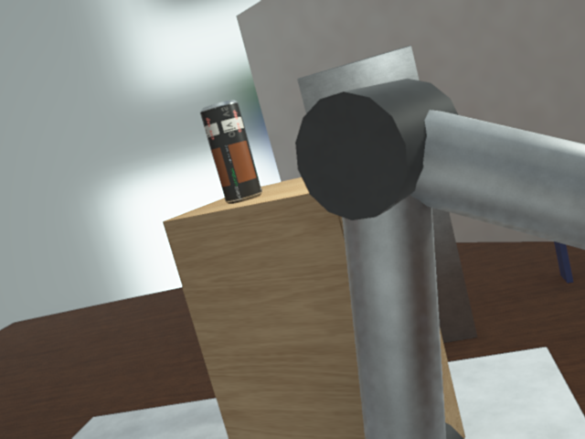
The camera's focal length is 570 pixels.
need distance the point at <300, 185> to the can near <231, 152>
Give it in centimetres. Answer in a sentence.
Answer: The real-world distance between the point at <300, 185> and the can near <231, 152> is approximately 10.4 centimetres.
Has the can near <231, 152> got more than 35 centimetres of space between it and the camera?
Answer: yep
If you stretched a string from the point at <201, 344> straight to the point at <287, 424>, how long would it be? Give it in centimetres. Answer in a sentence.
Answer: Measured in 3D, the distance from the point at <201, 344> to the point at <287, 424> is 16.4 centimetres.
